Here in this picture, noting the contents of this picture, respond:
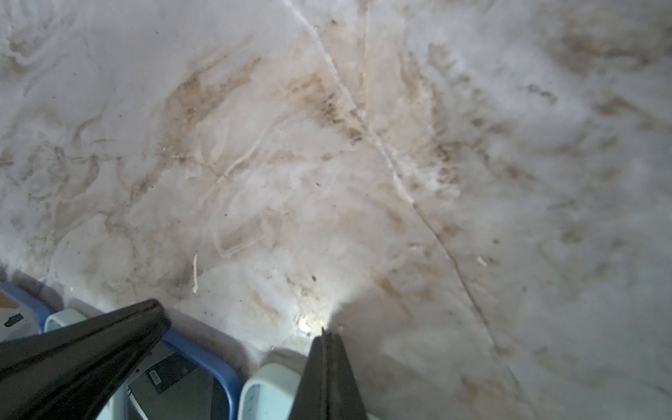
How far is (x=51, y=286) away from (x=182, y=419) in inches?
5.36

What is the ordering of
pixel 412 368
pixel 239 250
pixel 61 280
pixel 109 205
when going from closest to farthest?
pixel 412 368, pixel 239 250, pixel 109 205, pixel 61 280

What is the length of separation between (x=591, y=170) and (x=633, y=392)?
0.06 metres

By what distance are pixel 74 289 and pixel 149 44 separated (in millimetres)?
150

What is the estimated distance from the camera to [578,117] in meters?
0.07

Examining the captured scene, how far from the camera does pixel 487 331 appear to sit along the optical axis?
0.08 m

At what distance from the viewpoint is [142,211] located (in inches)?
5.17

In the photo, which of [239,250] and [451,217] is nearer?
[451,217]

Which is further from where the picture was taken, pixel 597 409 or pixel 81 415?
pixel 81 415

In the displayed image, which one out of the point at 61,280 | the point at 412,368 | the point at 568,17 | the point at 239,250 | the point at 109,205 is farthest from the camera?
the point at 61,280

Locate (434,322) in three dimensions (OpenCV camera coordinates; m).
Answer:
(0.032, 0.034, 0.087)

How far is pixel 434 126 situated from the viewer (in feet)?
0.27

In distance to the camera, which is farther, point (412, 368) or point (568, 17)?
point (412, 368)

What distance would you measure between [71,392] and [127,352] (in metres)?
0.02

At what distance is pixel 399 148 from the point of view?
85 mm

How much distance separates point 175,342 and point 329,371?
9.2 centimetres

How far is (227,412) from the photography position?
0.12m

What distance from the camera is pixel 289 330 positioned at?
0.349ft

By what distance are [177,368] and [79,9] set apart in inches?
7.38

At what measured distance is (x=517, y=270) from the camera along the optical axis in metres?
0.08

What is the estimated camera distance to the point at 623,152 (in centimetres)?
6.7

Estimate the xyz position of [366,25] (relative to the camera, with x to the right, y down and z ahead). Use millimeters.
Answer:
(10, -58, 85)

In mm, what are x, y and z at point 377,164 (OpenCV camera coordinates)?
(14, -15, 88)
